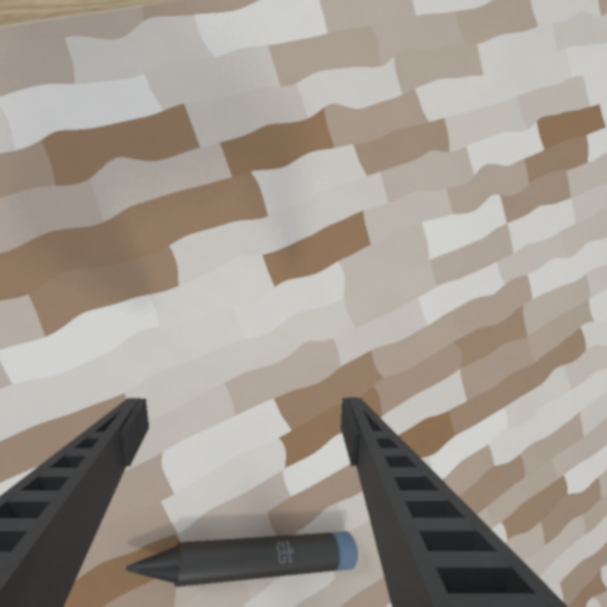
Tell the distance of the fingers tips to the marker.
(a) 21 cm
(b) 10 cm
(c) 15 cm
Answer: b
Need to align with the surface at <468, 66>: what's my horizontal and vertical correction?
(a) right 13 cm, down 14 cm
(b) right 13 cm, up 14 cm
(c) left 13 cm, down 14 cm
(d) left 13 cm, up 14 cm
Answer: b
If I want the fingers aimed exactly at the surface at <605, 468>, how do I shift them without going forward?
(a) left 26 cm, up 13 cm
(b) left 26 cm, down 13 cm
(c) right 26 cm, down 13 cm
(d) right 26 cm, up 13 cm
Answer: c
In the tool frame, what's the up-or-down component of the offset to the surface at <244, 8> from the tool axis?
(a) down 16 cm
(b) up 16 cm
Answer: b
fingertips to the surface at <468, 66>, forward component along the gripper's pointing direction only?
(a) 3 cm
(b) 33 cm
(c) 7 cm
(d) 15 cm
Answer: d
